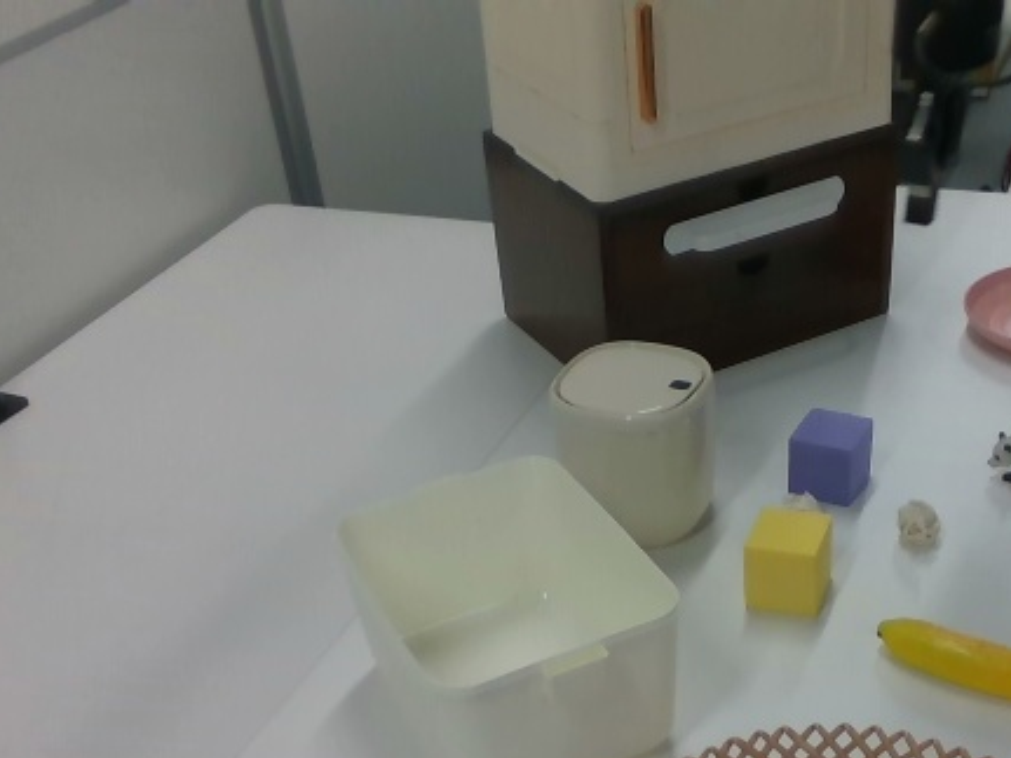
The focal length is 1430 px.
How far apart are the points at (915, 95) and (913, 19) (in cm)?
5.1
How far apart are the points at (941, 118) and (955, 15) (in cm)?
7.6
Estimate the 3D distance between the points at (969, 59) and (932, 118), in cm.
4.6
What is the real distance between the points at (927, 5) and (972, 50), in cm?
4.4
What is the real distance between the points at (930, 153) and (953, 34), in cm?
8.0
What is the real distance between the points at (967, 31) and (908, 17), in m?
0.041
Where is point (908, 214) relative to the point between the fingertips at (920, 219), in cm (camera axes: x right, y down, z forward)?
-1.0, -0.2, -0.5
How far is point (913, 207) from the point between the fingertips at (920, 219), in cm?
2.0
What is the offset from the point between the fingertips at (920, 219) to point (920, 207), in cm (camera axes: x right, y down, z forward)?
-0.4, -0.4, -2.0
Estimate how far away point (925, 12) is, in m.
0.976
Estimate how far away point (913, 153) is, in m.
1.020
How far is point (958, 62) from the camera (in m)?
0.991
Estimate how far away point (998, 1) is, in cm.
98.5
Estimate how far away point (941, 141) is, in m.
1.053
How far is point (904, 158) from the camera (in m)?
1.031
